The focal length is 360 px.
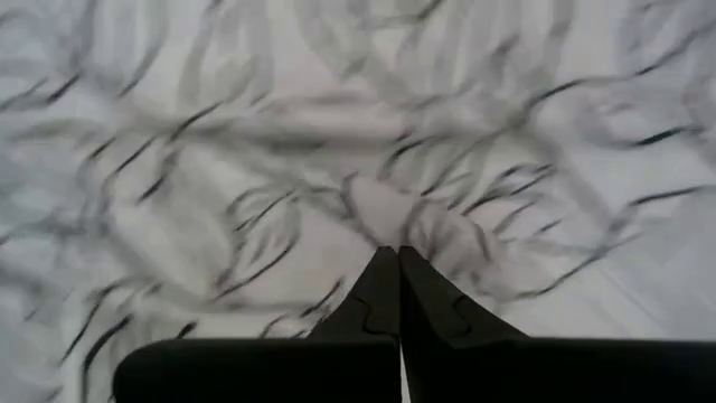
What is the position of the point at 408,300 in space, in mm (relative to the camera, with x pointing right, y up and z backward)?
(11, -22, -81)

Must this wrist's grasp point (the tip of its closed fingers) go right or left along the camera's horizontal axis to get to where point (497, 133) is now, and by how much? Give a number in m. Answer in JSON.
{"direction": "right", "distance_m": 0.038}

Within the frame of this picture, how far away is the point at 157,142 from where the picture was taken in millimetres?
126

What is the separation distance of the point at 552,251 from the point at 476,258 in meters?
0.03

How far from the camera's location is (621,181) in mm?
130

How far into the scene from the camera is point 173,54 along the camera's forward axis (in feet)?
0.41

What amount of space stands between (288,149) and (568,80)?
10.1 cm

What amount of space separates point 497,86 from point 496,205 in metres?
0.04

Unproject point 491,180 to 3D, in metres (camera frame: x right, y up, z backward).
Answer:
(0.047, 0.008, -0.130)

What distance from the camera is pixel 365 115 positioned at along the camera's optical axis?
126mm

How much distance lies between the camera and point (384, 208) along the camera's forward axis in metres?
0.13

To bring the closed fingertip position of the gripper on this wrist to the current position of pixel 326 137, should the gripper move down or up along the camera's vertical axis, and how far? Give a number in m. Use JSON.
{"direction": "up", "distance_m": 0.042}

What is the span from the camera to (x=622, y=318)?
136mm

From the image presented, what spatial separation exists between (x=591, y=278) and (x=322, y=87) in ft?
0.40

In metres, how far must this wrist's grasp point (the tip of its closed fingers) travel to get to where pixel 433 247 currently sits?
0.03

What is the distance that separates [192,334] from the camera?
0.13m

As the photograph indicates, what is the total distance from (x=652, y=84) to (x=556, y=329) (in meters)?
0.10

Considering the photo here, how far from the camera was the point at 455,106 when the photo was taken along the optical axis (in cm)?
12.7

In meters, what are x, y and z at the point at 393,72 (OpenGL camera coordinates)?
(0.012, 0.045, -0.125)

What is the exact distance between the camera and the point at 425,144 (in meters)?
0.13

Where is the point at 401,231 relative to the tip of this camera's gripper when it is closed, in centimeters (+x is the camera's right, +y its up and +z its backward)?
(0.5, 0.8, -2.2)
